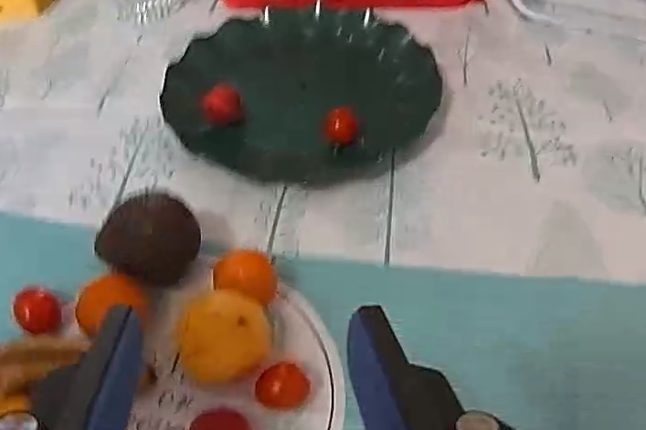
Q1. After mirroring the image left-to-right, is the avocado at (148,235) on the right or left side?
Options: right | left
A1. right

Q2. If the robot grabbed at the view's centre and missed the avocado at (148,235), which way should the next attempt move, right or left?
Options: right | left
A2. left

